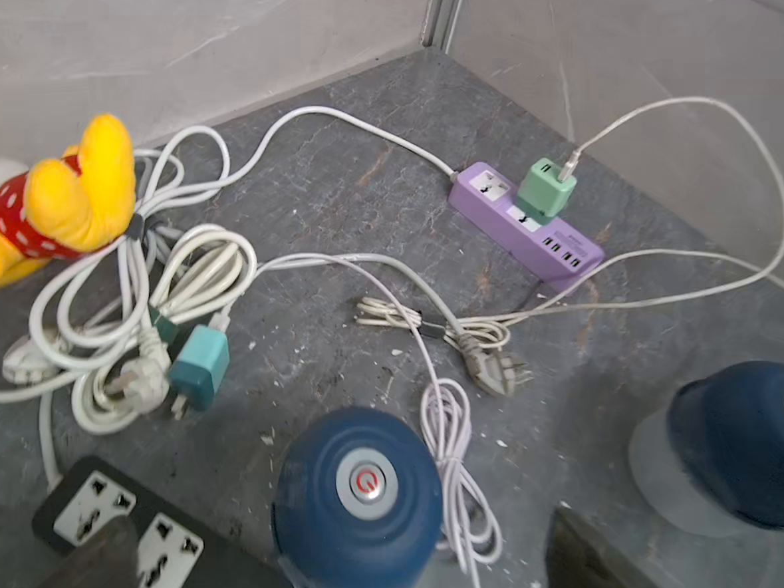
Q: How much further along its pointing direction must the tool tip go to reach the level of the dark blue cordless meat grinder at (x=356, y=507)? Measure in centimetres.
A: The dark blue cordless meat grinder at (x=356, y=507) is 7.7 centimetres ahead.
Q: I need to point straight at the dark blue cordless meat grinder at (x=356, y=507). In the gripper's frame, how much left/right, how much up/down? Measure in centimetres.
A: In the gripper's own frame, pointing the fingers straight at the dark blue cordless meat grinder at (x=356, y=507) calls for a shift of 0.7 centimetres to the right and 8.6 centimetres down.
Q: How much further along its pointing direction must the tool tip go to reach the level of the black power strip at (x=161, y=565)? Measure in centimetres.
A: The black power strip at (x=161, y=565) is 9.9 centimetres ahead.
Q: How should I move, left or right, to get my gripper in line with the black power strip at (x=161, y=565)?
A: My answer: left.
